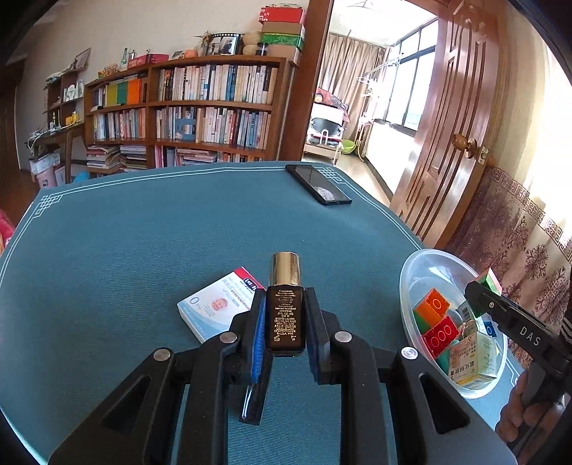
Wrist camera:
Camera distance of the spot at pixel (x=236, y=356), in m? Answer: I'd estimate 0.070 metres.
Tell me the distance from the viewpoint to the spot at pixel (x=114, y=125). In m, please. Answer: The depth is 1.095 metres.
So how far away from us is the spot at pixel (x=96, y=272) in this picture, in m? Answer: About 0.185 metres.
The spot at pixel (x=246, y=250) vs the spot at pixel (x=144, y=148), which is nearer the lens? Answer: The spot at pixel (x=246, y=250) is nearer the lens.
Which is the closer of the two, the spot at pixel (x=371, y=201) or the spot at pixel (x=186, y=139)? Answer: Pretty sure it's the spot at pixel (x=371, y=201).
